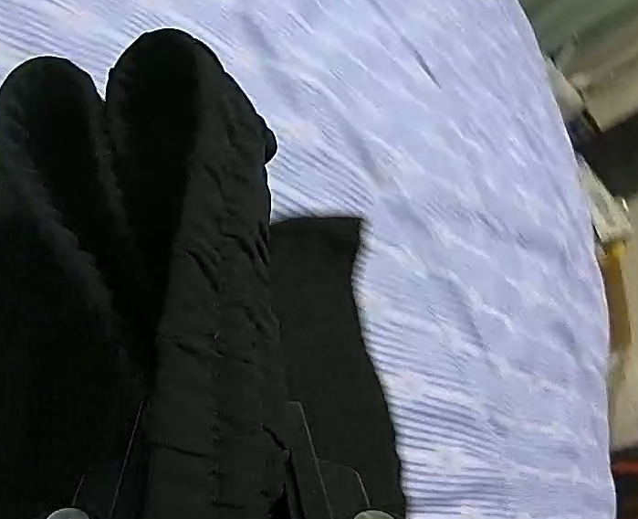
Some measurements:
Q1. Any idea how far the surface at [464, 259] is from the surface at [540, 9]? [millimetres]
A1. 1879

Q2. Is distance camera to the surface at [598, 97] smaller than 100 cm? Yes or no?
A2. No

